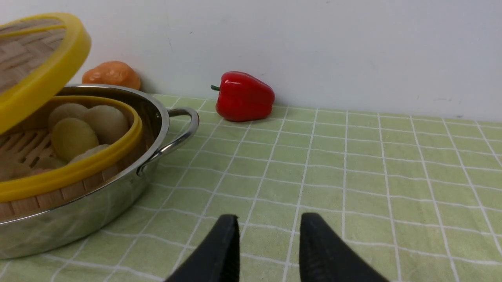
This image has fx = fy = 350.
**Question:** Quick check: width of the pepper at pixel (246, 96)? A rough figure will do.
**Answer:** 9cm.

**Question:** Compute the norm of the vector from the pepper at pixel (246, 96) to the lid at pixel (46, 38). A rough figure will do.
**Answer:** 27cm.

**Question:** How far is the pepper at pixel (246, 96) from where the picture was taken? A rough figure will do.
**Answer:** 53cm.

